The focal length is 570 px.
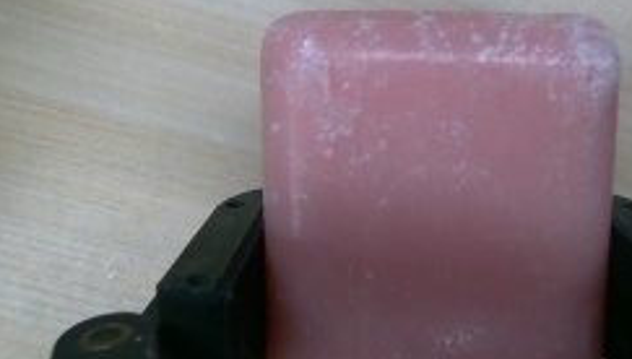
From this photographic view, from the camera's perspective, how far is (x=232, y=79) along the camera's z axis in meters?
0.13

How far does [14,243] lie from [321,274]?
92mm

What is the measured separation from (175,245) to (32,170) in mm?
37

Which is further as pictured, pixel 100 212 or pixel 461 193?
pixel 100 212

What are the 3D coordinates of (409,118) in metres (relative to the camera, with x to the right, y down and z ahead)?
(0.012, -0.008, 0.073)

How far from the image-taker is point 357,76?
7.4 cm

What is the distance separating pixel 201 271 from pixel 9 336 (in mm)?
90

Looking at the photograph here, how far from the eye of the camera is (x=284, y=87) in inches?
2.99

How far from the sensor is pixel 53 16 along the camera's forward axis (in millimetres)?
133

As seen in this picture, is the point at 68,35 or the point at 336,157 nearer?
the point at 336,157

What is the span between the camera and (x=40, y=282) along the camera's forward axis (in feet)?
0.45

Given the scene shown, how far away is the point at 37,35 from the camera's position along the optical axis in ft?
0.44

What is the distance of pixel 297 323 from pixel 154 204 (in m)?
0.07

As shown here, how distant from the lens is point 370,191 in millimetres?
75

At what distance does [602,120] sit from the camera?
0.234 ft

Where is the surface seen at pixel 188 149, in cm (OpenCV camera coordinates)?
(-2.8, -0.7, 13.2)

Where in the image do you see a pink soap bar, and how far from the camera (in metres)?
(440, 245), 0.075 metres

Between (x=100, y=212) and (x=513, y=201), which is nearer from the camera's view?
(x=513, y=201)
